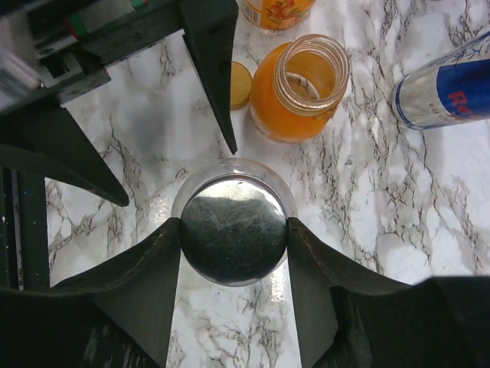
Q: If the gripper had to move its fingertip point to the silver-grey round lid, what x, y, z displacement in meters along the camera axes (x right, y down, z forward) would that be?
A: (0.000, -0.003, -0.009)
Q: Give the vector from the gripper fingertips to the orange bottle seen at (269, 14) in meters, in the camera frame with x right, y down, z forward.
A: (0.024, -0.152, 0.082)
